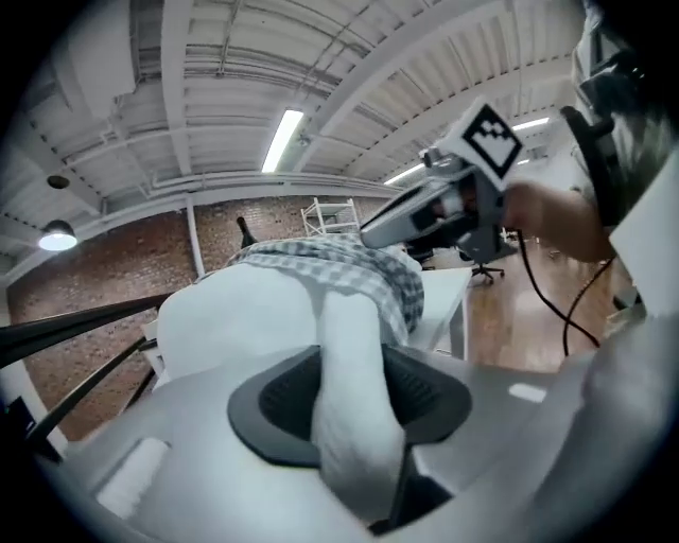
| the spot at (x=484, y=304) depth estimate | 150.4 centimetres. |
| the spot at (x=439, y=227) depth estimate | 15.3 centimetres. |
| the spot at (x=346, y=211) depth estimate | 382.2 centimetres. |
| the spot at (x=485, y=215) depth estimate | 12.0 centimetres. |
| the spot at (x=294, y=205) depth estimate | 325.0 centimetres. |
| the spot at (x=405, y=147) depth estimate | 311.4 centimetres. |
